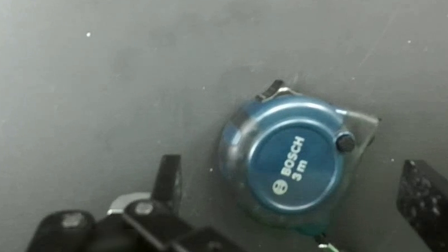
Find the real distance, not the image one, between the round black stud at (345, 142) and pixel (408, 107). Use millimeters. 59
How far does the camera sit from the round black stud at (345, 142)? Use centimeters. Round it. 17
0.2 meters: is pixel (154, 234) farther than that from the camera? no
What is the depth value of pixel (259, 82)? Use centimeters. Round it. 20
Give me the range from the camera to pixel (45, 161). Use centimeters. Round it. 20
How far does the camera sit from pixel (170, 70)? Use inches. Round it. 8
